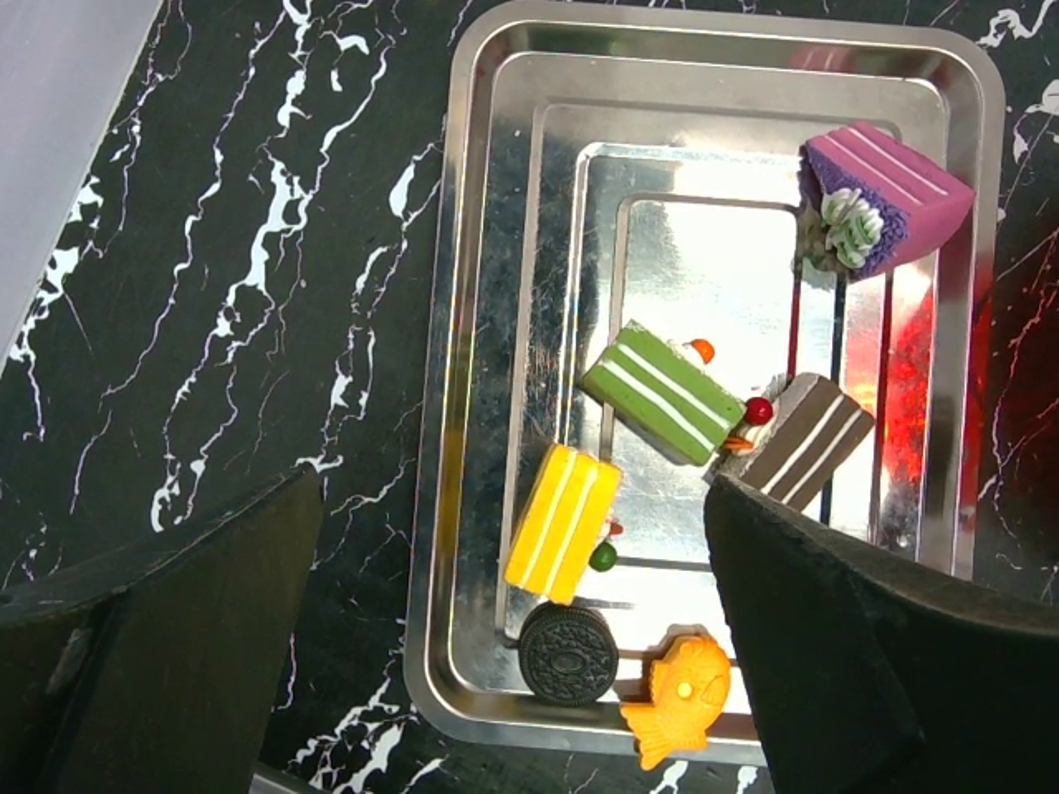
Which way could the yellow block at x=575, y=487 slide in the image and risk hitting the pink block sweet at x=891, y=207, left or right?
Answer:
Right
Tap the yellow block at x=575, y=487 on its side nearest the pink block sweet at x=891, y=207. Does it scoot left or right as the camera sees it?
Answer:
Left
